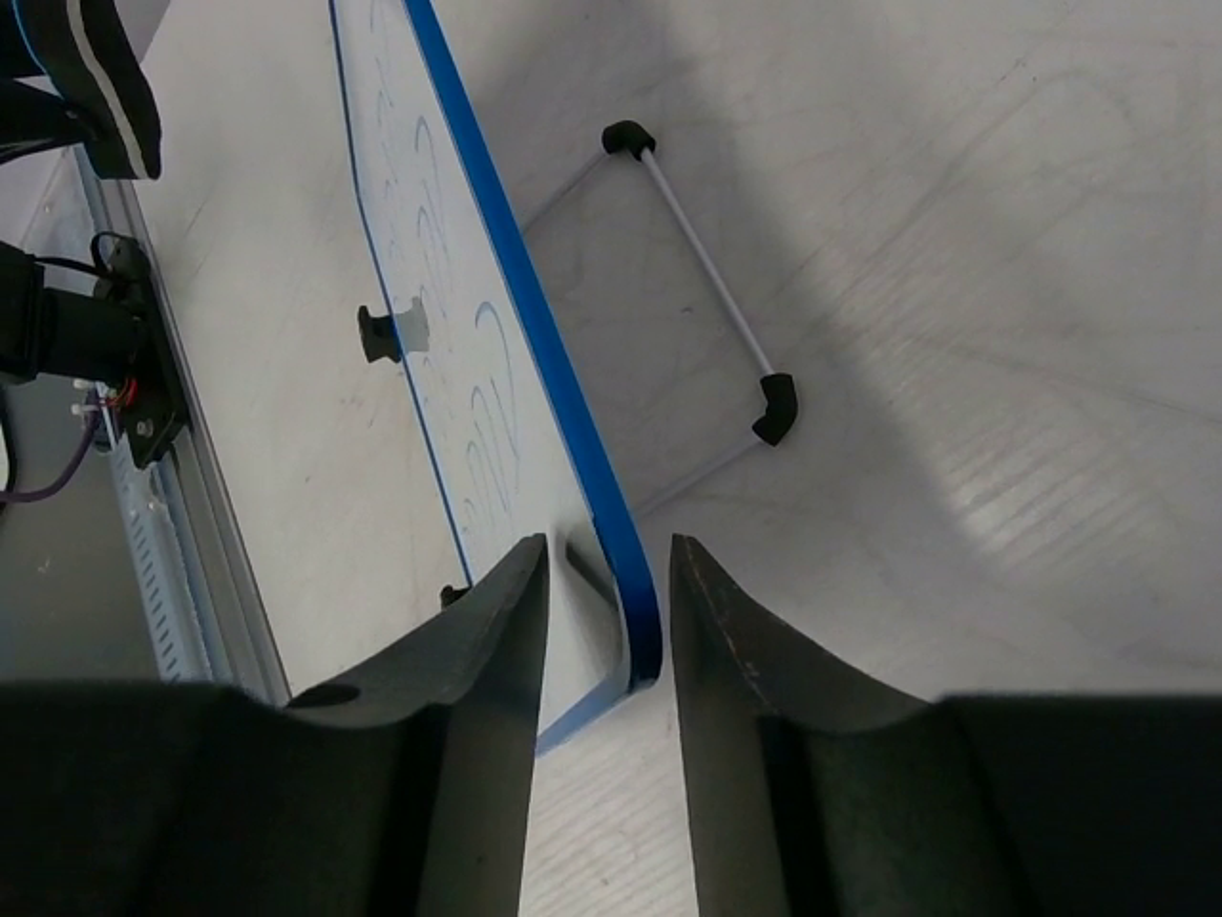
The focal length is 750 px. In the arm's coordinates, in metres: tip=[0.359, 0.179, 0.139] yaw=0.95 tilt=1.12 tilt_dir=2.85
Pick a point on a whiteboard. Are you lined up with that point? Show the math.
Whiteboard: at (516, 447)
Spot straight below the gripper: (606, 556)
Offset right in the picture ≈ -0.027 m
Offset up in the picture ≈ 0.025 m
Picture right, in the arm's axes = (cos(yaw), sin(yaw)) = (cos(0.95), sin(0.95)) = (0.582, 0.813)
Picture up, in the arm's axes = (-sin(yaw), cos(yaw)) = (-0.813, 0.582)
Move = offset right * picture right + offset up * picture up = -0.027 * (0.582, 0.813) + 0.025 * (-0.813, 0.582) = (-0.036, -0.007) m
Goal = tip + move = (0.359, 0.179) + (-0.036, -0.007) = (0.323, 0.172) m
Distance to move = sqrt((-0.036)^2 + (-0.007)^2) = 0.037 m
Lined up (within 0.02 m)? 0.037 >= 0.02, so no
